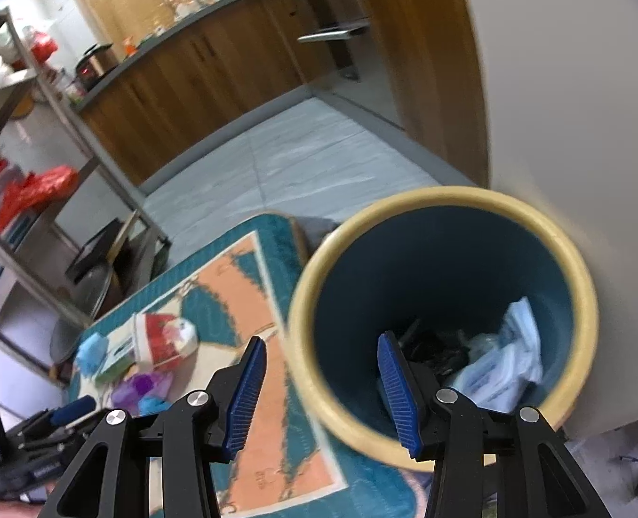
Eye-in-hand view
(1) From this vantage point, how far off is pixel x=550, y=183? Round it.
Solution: 0.18 meters.
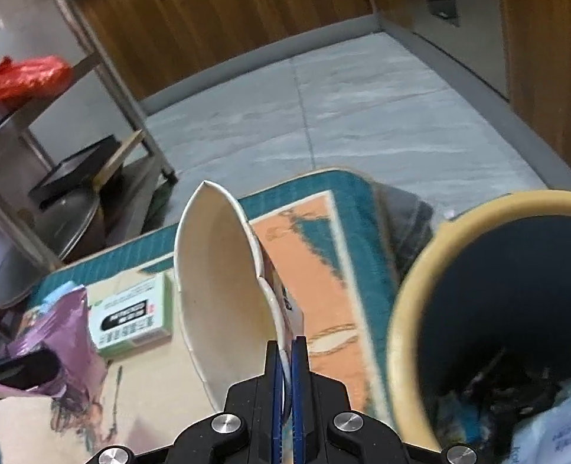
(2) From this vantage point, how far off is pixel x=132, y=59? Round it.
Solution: 1.48 meters.
